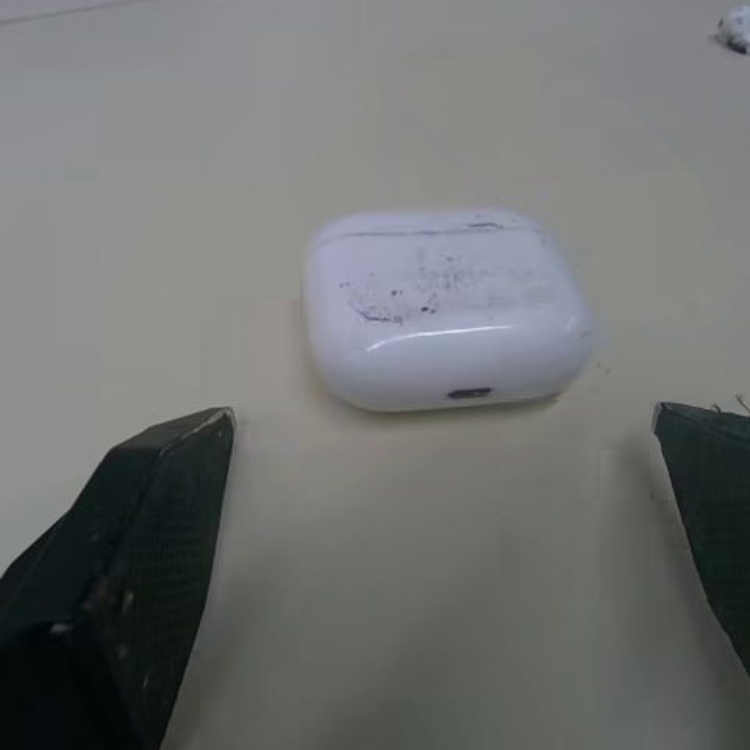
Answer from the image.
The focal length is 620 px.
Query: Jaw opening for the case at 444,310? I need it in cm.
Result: 4.8 cm
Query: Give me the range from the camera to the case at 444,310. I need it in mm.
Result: 102 mm
